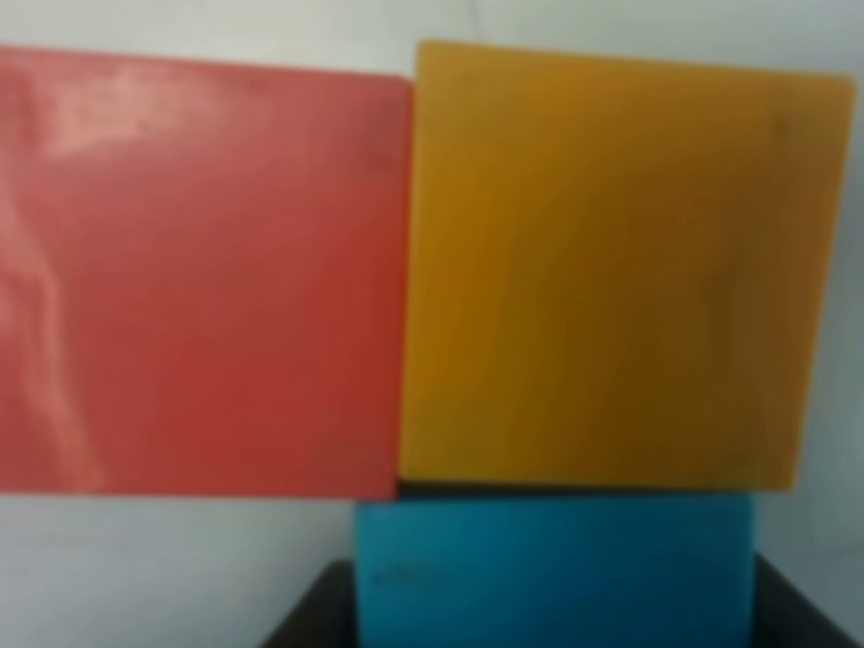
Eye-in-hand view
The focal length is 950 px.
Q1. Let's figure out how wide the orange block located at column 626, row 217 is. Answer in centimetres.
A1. 3.9

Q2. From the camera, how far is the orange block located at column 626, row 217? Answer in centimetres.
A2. 8.7

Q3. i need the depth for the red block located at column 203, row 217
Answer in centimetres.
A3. 8.7

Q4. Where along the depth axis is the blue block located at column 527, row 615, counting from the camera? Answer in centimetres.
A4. 10.0

